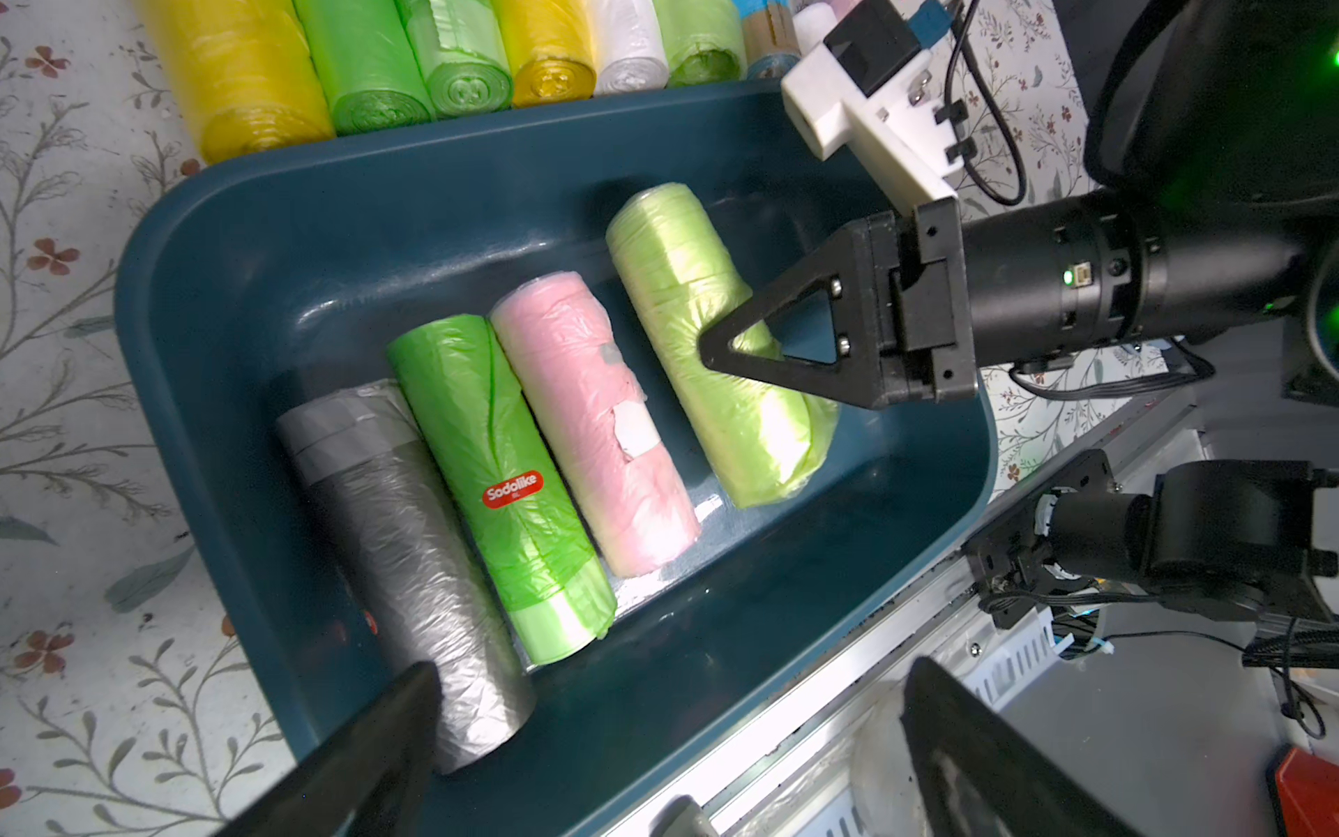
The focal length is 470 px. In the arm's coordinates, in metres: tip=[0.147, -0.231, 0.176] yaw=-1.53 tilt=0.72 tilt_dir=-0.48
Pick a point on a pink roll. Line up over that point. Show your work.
Pink roll: pixel (593, 427)
Spot straight below the gripper: (560, 581)
Gap right in the image ≈ 0.012 m
Gap up in the image ≈ 0.062 m
Image right, in the arm's axes = (cos(yaw), sin(yaw)) = (cos(-1.53), sin(-1.53)) = (0.041, -0.999)
Image up, in the arm's axes = (-sin(yaw), cos(yaw)) = (0.999, 0.041)
Move = gap right × image right + gap up × image up = 0.012 × (0.041, -0.999) + 0.062 × (0.999, 0.041) = (0.062, -0.009) m
New position = tip + move = (0.147, -0.231) + (0.062, -0.009) = (0.209, -0.240) m
Length of the move = √(0.062² + (-0.009)²) = 0.063 m
Already lined up (within 0.02 m)? 0.063 ≥ 0.02, so no
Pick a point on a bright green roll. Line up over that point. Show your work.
Bright green roll: pixel (499, 470)
Spot straight below the gripper: (560, 581)
Gap right in the image ≈ -0.026 m
Gap up in the image ≈ 0.044 m
Image right, in the arm's axes = (cos(yaw), sin(yaw)) = (cos(-1.53), sin(-1.53)) = (0.041, -0.999)
Image up, in the arm's axes = (-sin(yaw), cos(yaw)) = (0.999, 0.041)
Move = gap right × image right + gap up × image up = -0.026 × (0.041, -0.999) + 0.044 × (0.999, 0.041) = (0.043, 0.028) m
New position = tip + move = (0.147, -0.231) + (0.043, 0.028) = (0.190, -0.203) m
Length of the move = √(0.043² + 0.028²) = 0.051 m
Already lined up (within 0.02 m)? 0.051 ≥ 0.02, so no
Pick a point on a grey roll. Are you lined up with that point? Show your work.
Grey roll: pixel (405, 522)
Spot straight below the gripper: (560, 581)
Gap right in the image ≈ -0.060 m
Gap up in the image ≈ 0.025 m
Image right, in the arm's axes = (cos(yaw), sin(yaw)) = (cos(-1.53), sin(-1.53)) = (0.041, -0.999)
Image up, in the arm's axes = (-sin(yaw), cos(yaw)) = (0.999, 0.041)
Move = gap right × image right + gap up × image up = -0.060 × (0.041, -0.999) + 0.025 × (0.999, 0.041) = (0.023, 0.061) m
New position = tip + move = (0.147, -0.231) + (0.023, 0.061) = (0.170, -0.170) m
Length of the move = √(0.023² + 0.061²) = 0.065 m
Lined up (within 0.02 m)? 0.065 ≥ 0.02, so no
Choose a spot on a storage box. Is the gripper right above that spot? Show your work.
Storage box: pixel (325, 239)
Spot straight below the gripper: (560, 581)
Gap right in the image ≈ -0.096 m
Gap up in the image ≈ 0.131 m
Image right, in the arm's axes = (cos(yaw), sin(yaw)) = (cos(-1.53), sin(-1.53)) = (0.041, -0.999)
Image up, in the arm's axes = (-sin(yaw), cos(yaw)) = (0.999, 0.041)
Move = gap right × image right + gap up × image up = -0.096 × (0.041, -0.999) + 0.131 × (0.999, 0.041) = (0.127, 0.101) m
New position = tip + move = (0.147, -0.231) + (0.127, 0.101) = (0.274, -0.130) m
Length of the move = √(0.127² + 0.101²) = 0.162 m
Lined up (within 0.02 m)? 0.162 ≥ 0.02, so no
